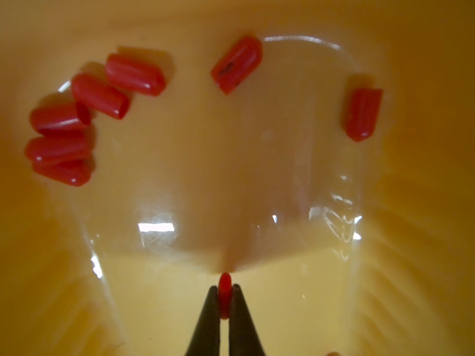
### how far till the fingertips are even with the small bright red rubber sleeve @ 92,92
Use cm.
1.3cm.

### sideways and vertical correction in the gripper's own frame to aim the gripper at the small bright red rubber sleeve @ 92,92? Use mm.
Left by 45mm, up by 81mm.

